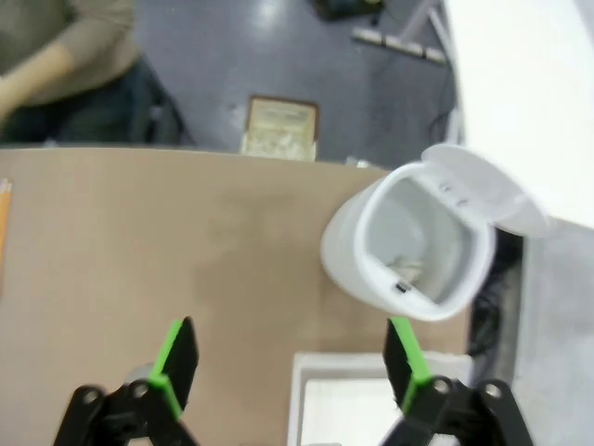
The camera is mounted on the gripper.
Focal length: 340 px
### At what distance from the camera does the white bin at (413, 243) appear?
around 41.9 centimetres

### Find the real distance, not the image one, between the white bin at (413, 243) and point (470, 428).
around 35.6 centimetres

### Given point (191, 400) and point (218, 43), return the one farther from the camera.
point (218, 43)

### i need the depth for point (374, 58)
around 144.1 centimetres

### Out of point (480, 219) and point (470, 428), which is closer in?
point (470, 428)

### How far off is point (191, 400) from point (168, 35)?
around 151.4 centimetres

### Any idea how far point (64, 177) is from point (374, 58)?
around 148.1 centimetres

